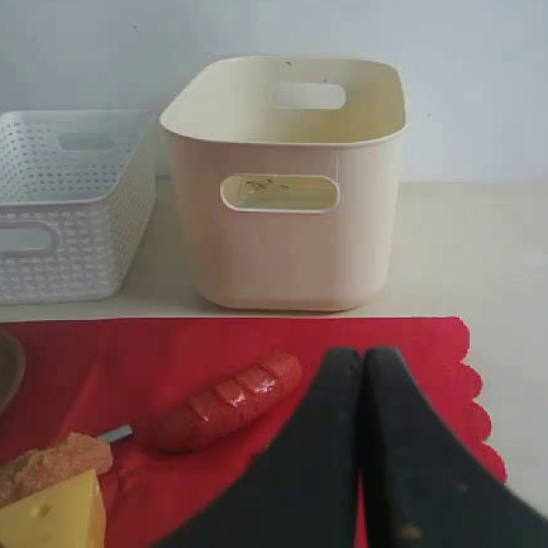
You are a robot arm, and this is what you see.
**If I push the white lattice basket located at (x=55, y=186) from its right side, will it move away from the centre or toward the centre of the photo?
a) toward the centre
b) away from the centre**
b

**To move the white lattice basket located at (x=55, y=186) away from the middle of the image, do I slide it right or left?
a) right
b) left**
b

